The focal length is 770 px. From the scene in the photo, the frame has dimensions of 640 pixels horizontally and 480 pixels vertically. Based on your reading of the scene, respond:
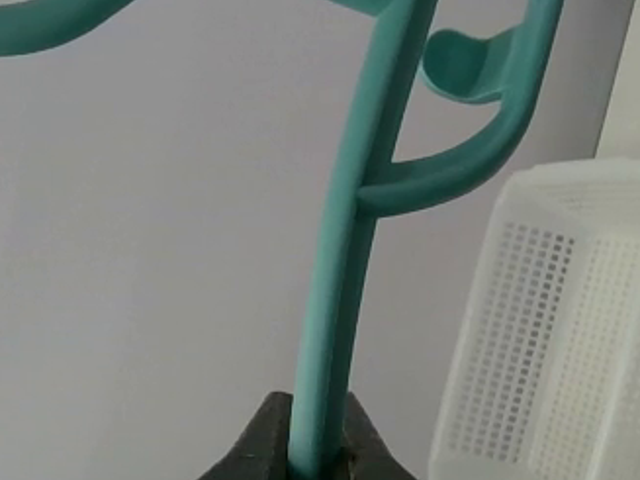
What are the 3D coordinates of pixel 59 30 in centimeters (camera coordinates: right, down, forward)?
(-3.4, -2.8, 10.4)

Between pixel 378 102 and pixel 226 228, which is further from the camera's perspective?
pixel 226 228

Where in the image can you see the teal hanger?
(351, 310)

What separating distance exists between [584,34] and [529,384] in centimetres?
42.7

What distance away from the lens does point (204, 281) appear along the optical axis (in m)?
0.83

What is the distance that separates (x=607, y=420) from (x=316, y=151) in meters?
0.43

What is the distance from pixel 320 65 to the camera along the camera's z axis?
2.782ft

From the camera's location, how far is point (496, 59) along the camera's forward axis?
0.386 feet

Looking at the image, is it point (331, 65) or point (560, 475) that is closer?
point (560, 475)

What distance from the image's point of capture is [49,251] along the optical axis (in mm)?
786

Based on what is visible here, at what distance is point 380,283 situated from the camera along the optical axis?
88.0 cm

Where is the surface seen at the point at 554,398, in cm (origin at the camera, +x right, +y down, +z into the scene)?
(24.7, 16.7, 79.1)

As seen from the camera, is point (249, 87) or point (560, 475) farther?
point (249, 87)

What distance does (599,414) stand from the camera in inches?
28.23

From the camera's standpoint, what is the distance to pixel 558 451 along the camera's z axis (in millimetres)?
761

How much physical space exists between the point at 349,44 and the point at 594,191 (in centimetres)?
31.7

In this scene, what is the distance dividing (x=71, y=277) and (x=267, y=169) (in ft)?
0.77

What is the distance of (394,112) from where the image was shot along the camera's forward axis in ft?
0.34
